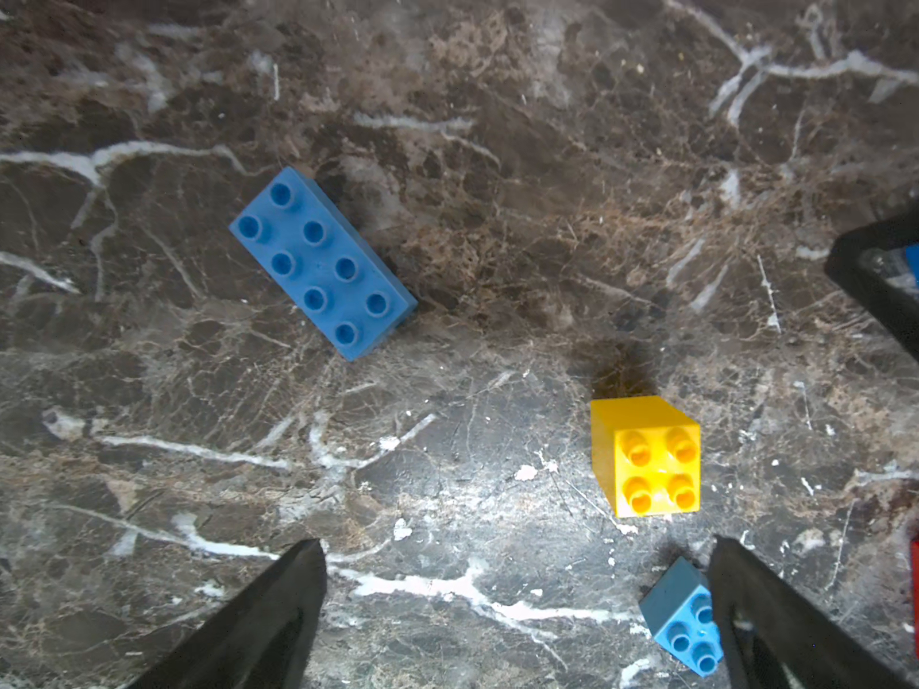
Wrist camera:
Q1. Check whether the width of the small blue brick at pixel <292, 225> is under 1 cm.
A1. Nope.

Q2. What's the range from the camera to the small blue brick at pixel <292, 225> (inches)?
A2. 5.6

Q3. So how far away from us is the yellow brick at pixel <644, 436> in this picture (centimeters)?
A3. 13.8

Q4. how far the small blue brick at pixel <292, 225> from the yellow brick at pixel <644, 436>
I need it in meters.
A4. 0.148

